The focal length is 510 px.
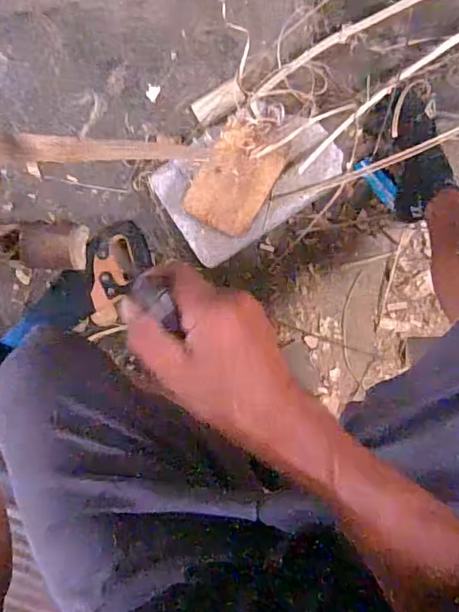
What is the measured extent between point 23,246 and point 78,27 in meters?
0.432

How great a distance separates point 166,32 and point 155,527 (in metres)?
0.863

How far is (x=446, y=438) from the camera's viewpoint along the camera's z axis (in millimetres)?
497

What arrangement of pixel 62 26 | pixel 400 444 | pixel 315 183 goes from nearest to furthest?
1. pixel 400 444
2. pixel 315 183
3. pixel 62 26

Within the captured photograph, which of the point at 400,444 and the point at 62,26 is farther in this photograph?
the point at 62,26

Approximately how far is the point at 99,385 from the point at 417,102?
0.728 m

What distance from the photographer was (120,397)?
503 mm

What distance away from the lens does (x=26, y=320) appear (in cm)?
101.4

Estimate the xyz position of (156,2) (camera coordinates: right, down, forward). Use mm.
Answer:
(-136, -575, 944)

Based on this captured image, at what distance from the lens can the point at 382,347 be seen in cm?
93.0

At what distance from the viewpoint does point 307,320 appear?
37.14 inches

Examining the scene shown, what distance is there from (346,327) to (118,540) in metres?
0.585

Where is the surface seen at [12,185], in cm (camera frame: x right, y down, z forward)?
(-41.8, -23.5, 99.8)

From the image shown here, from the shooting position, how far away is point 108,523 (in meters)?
0.486

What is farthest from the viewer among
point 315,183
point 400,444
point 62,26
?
point 62,26

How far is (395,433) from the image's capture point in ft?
1.718

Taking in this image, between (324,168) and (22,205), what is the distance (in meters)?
0.586

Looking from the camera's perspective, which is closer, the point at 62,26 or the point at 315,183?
the point at 315,183

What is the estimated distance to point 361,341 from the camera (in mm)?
935

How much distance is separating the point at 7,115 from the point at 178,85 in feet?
1.135

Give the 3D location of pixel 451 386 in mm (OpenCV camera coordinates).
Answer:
(220, 78, 498)

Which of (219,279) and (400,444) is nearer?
(400,444)

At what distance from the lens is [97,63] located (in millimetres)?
974
